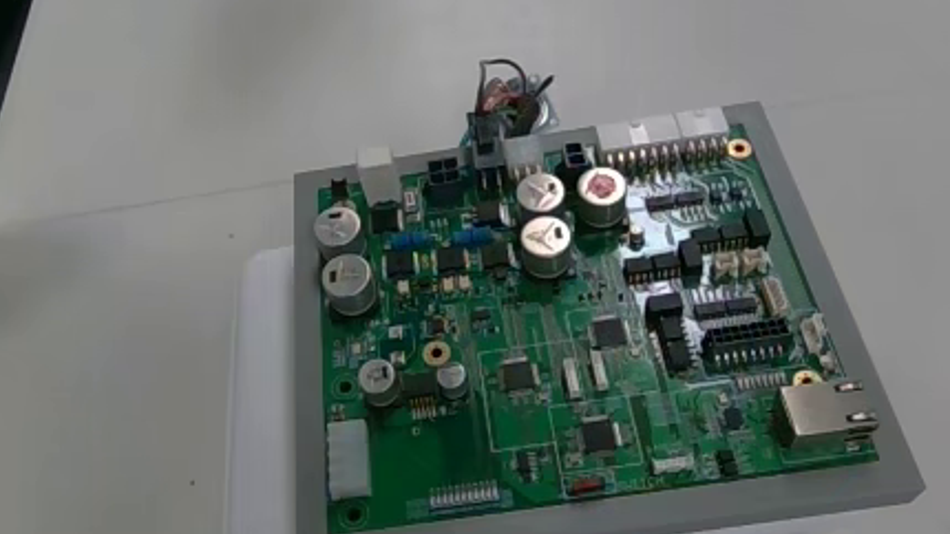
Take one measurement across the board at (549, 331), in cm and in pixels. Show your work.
Real size ~ 17.0 cm
Edges: (323, 362), (811, 296)
Apparent size = sqrt((811 - 323)**2 + (362 - 296)**2) = 492 px
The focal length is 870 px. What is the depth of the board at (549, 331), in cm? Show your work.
Distance from the camera = focal length * real size / apparent size = 870 * 17.0 / 492 = 30.1 cm
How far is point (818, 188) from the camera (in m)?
0.49
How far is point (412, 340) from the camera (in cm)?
30.9
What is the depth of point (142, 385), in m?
0.47
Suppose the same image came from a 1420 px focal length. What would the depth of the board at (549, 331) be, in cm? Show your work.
Distance from the camera = focal length * real size / apparent size = 1420 * 17.0 / 492 = 49.1 cm
